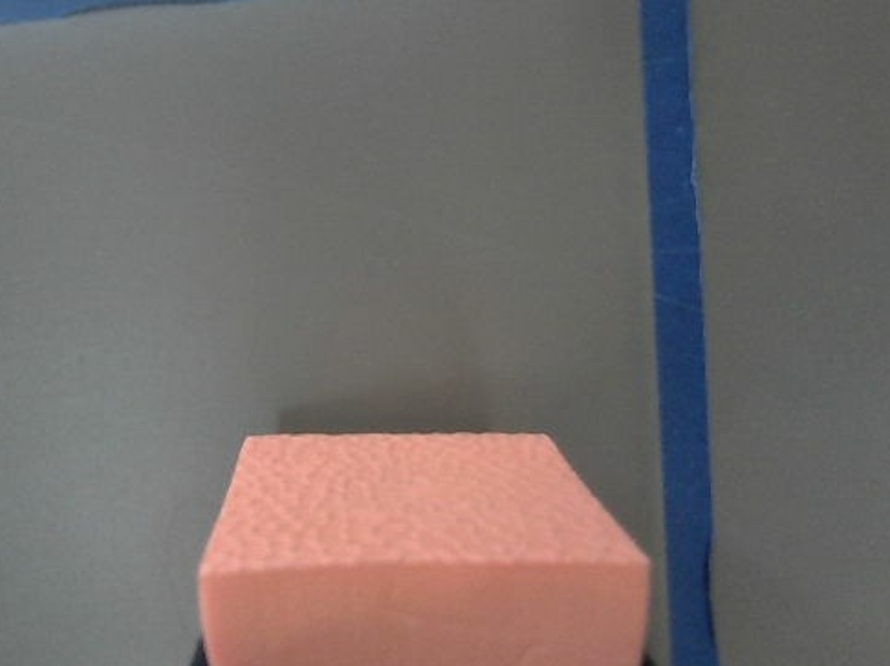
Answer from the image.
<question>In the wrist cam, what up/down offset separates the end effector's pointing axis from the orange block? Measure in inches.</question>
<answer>up: 1.0</answer>
